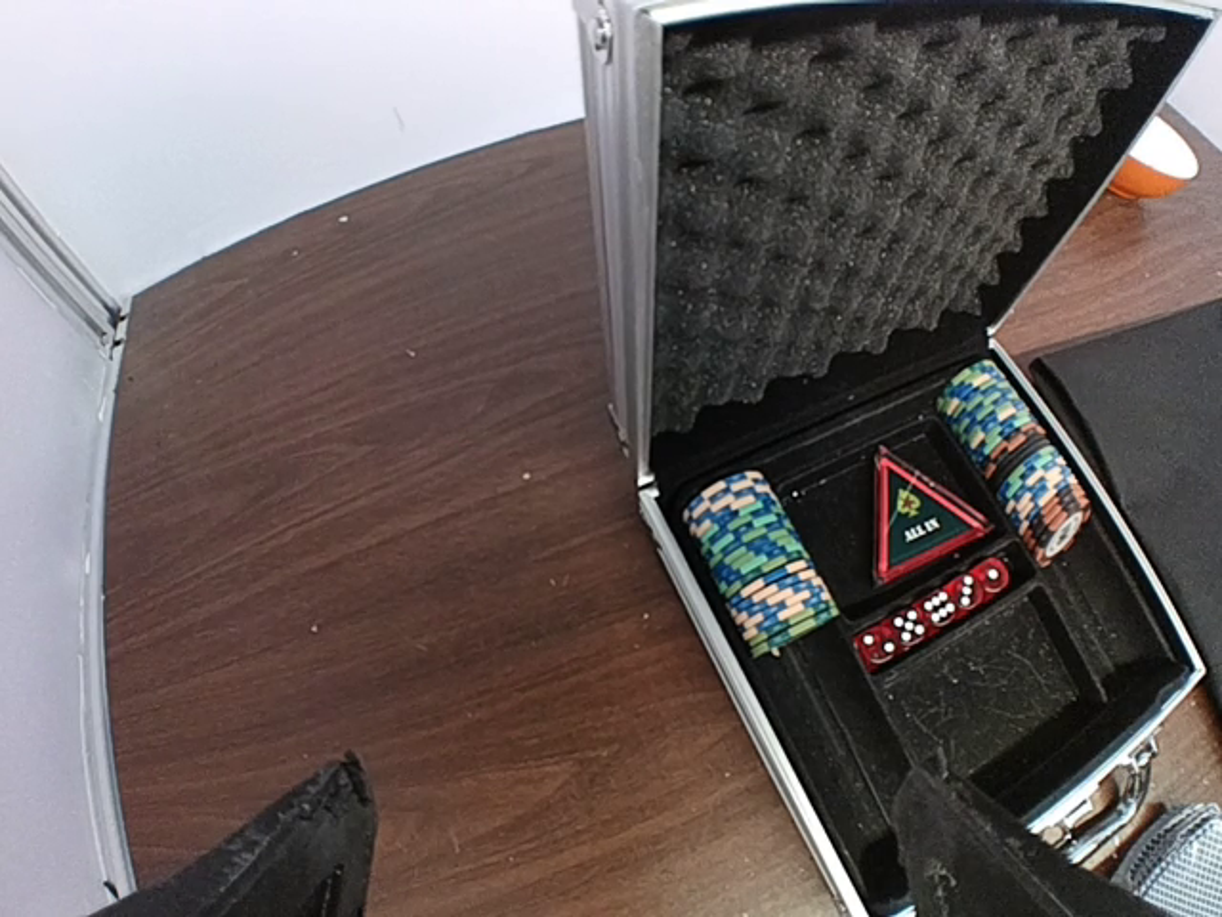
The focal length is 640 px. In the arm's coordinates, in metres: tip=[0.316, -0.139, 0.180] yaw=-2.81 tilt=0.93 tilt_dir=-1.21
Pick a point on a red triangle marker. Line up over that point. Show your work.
Red triangle marker: pixel (927, 524)
Going straight down, the gripper lands at: (656, 800)
Offset right in the picture ≈ 0.127 m
Offset up in the picture ≈ 0.115 m
Picture right, in the arm's axes = (cos(yaw), sin(yaw)) = (cos(-2.81), sin(-2.81)) = (-0.946, -0.326)
Picture up, in the arm's axes = (-sin(yaw), cos(yaw)) = (0.326, -0.946)
Move = offset right × picture right + offset up × picture up = 0.127 × (-0.946, -0.326) + 0.115 × (0.326, -0.946) = (-0.083, -0.150) m
Goal = tip + move = (0.316, -0.139) + (-0.083, -0.150) = (0.233, -0.289) m
Distance to move = √((-0.083)² + (-0.150)²) = 0.171 m
Already lined up (within 0.02 m)? 0.171 ≥ 0.02, so no
